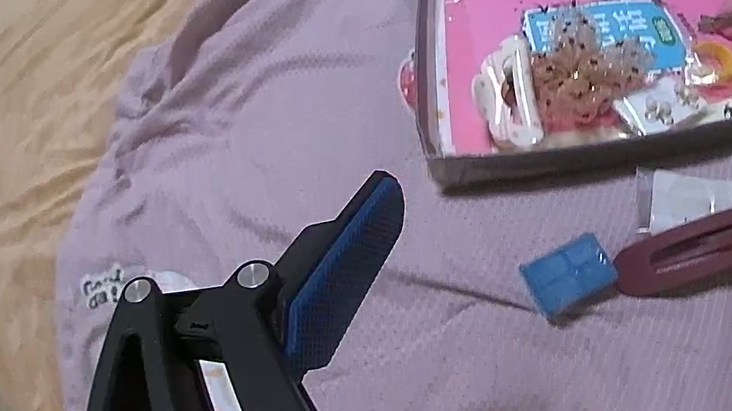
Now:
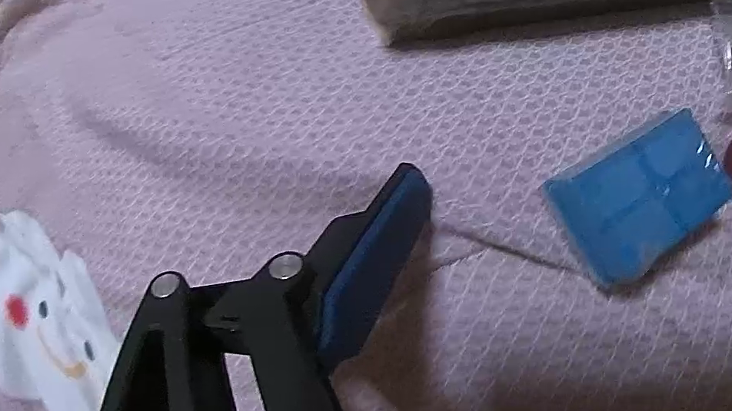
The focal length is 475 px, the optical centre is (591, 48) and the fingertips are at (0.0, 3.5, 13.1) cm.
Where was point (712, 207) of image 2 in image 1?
[602, 282]
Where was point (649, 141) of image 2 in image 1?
[570, 249]
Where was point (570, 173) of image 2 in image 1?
[530, 262]
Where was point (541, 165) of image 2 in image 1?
[522, 258]
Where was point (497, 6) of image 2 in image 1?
[503, 175]
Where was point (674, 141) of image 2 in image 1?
[582, 249]
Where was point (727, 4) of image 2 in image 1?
[646, 170]
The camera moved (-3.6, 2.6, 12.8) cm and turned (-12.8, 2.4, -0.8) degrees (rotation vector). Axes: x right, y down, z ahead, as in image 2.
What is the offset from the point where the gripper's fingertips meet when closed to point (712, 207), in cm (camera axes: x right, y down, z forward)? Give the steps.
In image 1: (602, 282)
Lens distortion: large, but it has little effect on this depth
Without the rotation = (602, 282) rotated by (12.8, -2.4, 0.8) degrees = (580, 161)
Parallax in x = 580 - 712 = -132 px
Pixels from centre = 580 - 591 = -11 px
Depth = (focal length * move right - pixels from centre * move ahead) / parallax = (475 * (-3.6) - (-11) * 12.8) / (-132) = (-1710 - (-140.8)) / (-132) = -1569.2 / (-132) = 11.9 cm
Right of the camera ~ 3.2 cm
Down from the camera ~ 4.3 cm
From the fingertips = (right, down, depth) - fingertips = (3.2, 4.3, 11.9) - (0.0, 3.5, 13.1) = (3.2, 0.8, -1.2) cm
Between the fingers? maybe
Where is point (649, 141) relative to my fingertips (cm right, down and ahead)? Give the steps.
In image 1: (570, 249)
Lens distortion: small
Without the rotation = (570, 249) rotated by (12.8, -2.4, 0.8) degrees = (550, 133)
Parallax in x = 550 - 649 = -99 px
Pixels from centre = 550 - 591 = -41 px
Depth = (focal length * move right - pixels from centre * move ahead) / parallax = (475 * (-3.6) - (-41) * 12.8) / (-99) = (-1710 - (-524.8)) / (-99) = -1185.2 / (-99) = 12.0 cm
Right of the camera = (x - centre x) * depth / focal length = (649 - 591) * 12.0 / 475 = 1.5 cm
Down from the camera = (y - centre y) * depth / focal length = (141 - 48) * 12.0 / 475 = 2.3 cm
From the fingertips = (right, down, depth) - fingertips = (1.5, 2.3, 12.0) - (0.0, 3.5, 13.1) = (1.5, -1.2, -1.1) cm
Between the fingers? maybe
